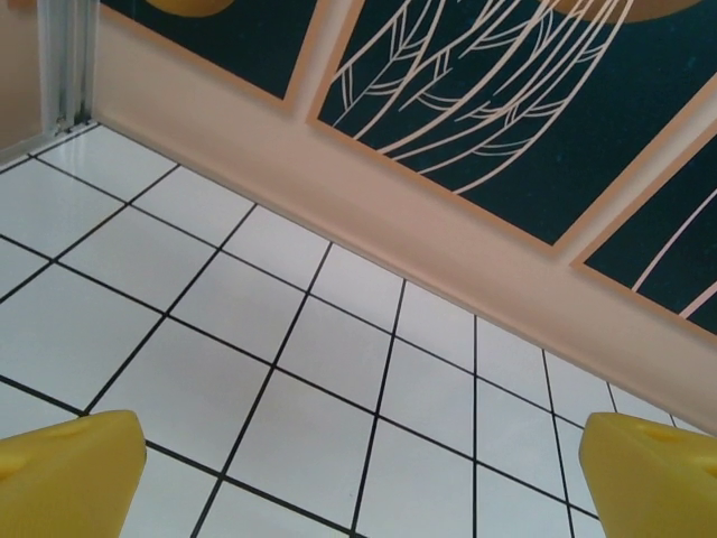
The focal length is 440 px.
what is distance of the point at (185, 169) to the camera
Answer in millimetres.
Somewhere near 513 mm.
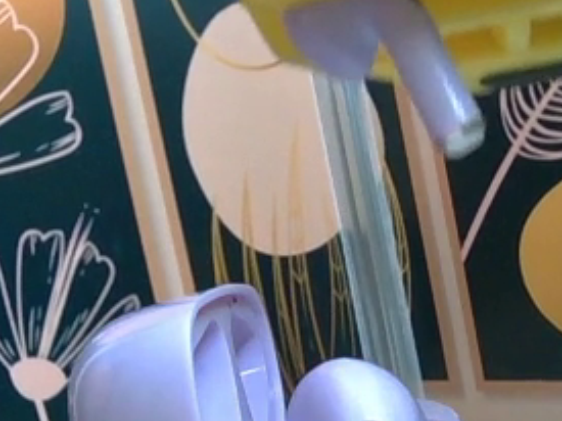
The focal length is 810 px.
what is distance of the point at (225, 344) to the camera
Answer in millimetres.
Somewhere near 82 mm.
